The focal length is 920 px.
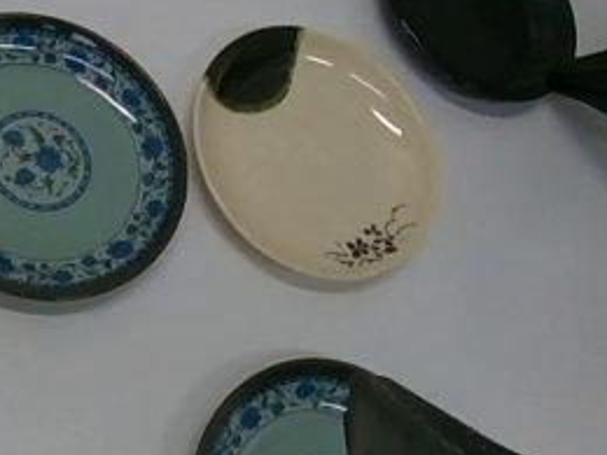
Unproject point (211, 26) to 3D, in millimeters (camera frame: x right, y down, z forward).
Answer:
(-53, -112, 522)

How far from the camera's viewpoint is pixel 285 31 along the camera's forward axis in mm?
532

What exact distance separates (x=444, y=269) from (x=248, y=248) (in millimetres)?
124

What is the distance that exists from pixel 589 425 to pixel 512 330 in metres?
0.071

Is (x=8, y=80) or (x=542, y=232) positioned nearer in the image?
(x=8, y=80)

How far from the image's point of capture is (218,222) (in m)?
0.479

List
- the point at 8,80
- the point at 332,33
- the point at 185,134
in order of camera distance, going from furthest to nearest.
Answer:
the point at 332,33
the point at 185,134
the point at 8,80

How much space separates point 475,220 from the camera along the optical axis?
568 millimetres

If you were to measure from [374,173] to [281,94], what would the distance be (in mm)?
70

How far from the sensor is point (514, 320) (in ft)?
1.823

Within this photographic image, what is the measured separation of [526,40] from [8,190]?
371 mm

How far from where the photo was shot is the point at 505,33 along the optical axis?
2.084 feet

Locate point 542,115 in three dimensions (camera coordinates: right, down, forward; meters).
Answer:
(0.149, -0.071, 0.630)

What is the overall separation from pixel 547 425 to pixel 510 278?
0.087 metres

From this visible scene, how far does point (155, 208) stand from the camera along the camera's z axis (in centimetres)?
45.2

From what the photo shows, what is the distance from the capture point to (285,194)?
50.7 cm

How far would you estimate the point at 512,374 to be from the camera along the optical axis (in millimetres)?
541

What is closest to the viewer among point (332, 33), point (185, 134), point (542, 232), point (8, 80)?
point (8, 80)

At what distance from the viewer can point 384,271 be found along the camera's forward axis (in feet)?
1.663

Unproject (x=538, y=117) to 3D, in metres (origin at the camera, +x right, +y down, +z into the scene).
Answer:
(0.146, -0.069, 0.626)

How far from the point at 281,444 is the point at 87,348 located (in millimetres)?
107
